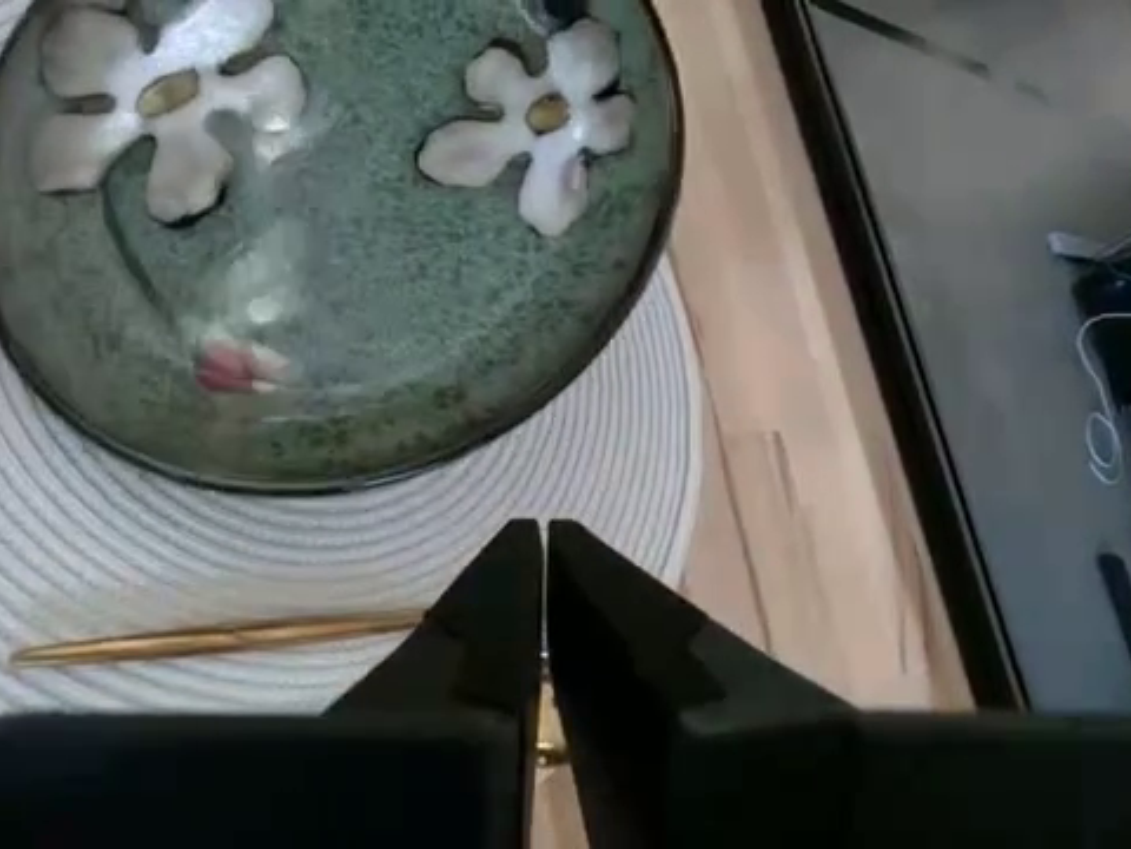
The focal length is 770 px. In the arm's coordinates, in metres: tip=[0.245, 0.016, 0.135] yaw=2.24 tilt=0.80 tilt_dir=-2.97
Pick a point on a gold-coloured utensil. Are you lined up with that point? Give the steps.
Gold-coloured utensil: at (293, 633)
Spot straight below the gripper: (293, 628)
Error right in the picture ≈ 0.000 m
Error up in the picture ≈ -0.001 m
Picture right, in the arm's axes = (cos(yaw), sin(yaw)) = (cos(2.24), sin(2.24)) = (-0.620, 0.784)
Picture up, in the arm's axes = (-sin(yaw), cos(yaw)) = (-0.784, -0.620)
Move = error right × picture right + error up × picture up = 0.000 × (-0.620, 0.784) + (-0.001) × (-0.784, -0.620) = (0.001, 0.001) m
Goal = tip + move = (0.245, 0.016) + (0.001, 0.001) = (0.246, 0.017) m
Length of the move = √(0.001² + 0.001²) = 0.001 m
Lined up (within 0.02 m)? 0.001 < 0.02, so yes
